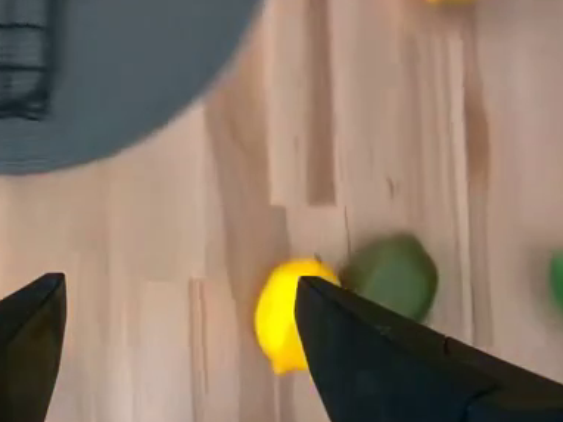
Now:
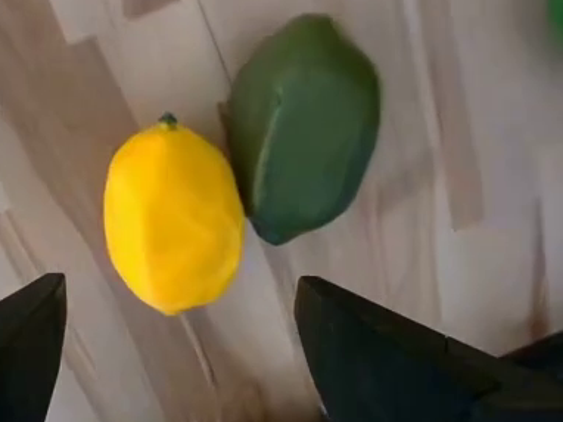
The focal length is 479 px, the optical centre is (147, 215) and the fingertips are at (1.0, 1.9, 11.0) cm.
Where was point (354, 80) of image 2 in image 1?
[423, 269]
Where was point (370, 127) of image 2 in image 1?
[426, 303]
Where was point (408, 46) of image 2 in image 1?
[460, 276]
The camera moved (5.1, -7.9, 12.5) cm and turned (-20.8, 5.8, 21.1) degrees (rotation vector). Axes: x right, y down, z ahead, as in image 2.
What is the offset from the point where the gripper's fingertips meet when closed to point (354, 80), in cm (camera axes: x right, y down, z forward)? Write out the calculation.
Same point in image 1: (423, 269)
Lens distortion: small
With the camera's turn undone = (423, 269) rotated by (20.8, -5.8, -21.1) degrees = (346, 1)
Disparity in y = 1 - 80 = -79 px
Pixels from centre = 1 - 215 = -214 px
Depth = (focal length · move down - pixels from centre · move ahead) / disparity = (479 · (-7.9) - (-214) · 12.5) / (-79) = (-3784.1 - (-2675)) / (-79) = -1109.1 / (-79) = 14.0 cm
Right of the camera = (x - centre x) · depth / focal length = (354 - 147) · 14.0 / 479 = 6.1 cm
Down from the camera = (y - centre y) · depth / focal length = (80 - 215) · 14.0 / 479 = -3.9 cm
Offset = (right, down, depth) - fingertips = (6.1, -3.9, 14.0) - (1.0, 1.9, 11.0) = (5.1, -5.8, 3.0) cm
Between the fingers? no
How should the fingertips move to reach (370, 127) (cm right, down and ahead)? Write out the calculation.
Same point in image 1: (426, 303)
Lens distortion: small
With the camera's turn undone = (426, 303) rotated by (20.8, -5.8, -21.1) degrees = (355, 34)
Disparity in y = 34 - 127 = -93 px
Pixels from centre = 34 - 215 = -181 px
Depth = (focal length · move down - pixels from centre · move ahead) / disparity = (479 · (-7.9) - (-181) · 12.5) / (-93) = (-3784.1 - (-2262.5)) / (-93) = -1521.6 / (-93) = 16.4 cm
Right of the camera = (x - centre x) · depth / focal length = (370 - 147) · 16.4 / 479 = 7.6 cm
Down from the camera = (y - centre y) · depth / focal length = (127 - 215) · 16.4 / 479 = -3.0 cm
Offset = (right, down, depth) - fingertips = (7.6, -3.0, 16.4) - (1.0, 1.9, 11.0) = (6.6, -4.9, 5.4) cm
Between the fingers? no
